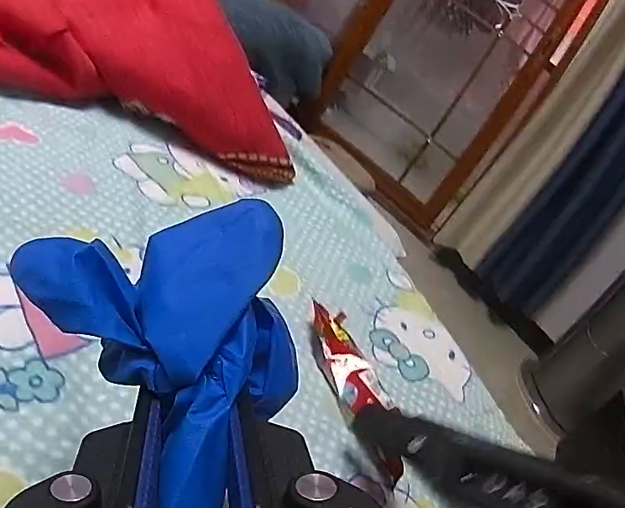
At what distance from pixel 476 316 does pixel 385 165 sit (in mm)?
876

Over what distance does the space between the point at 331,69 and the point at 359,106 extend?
0.223 meters

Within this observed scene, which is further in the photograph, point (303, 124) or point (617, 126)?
point (303, 124)

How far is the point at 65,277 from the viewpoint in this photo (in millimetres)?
96

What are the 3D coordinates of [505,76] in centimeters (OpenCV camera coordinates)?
(89.7, -77.1, 211.2)

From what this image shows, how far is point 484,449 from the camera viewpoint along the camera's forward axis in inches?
6.04

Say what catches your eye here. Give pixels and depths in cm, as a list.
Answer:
- crumpled blue disposable glove (179, 322): 10.7 cm
- red snack wrapper (343, 359): 26.9 cm

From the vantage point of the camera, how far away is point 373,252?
409 mm

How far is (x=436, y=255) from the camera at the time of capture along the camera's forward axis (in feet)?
7.177

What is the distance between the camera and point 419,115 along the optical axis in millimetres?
2332

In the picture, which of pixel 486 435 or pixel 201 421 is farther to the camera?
pixel 486 435

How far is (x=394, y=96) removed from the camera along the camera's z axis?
7.750ft

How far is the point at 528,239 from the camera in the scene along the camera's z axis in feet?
6.254

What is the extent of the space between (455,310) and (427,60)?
3.732ft

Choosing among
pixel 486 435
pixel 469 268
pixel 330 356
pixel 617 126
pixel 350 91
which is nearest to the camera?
pixel 330 356

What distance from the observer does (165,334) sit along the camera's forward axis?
104mm

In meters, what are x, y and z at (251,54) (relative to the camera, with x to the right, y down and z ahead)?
(-0.182, -0.672, 1.644)

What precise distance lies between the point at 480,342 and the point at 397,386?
65.29 inches
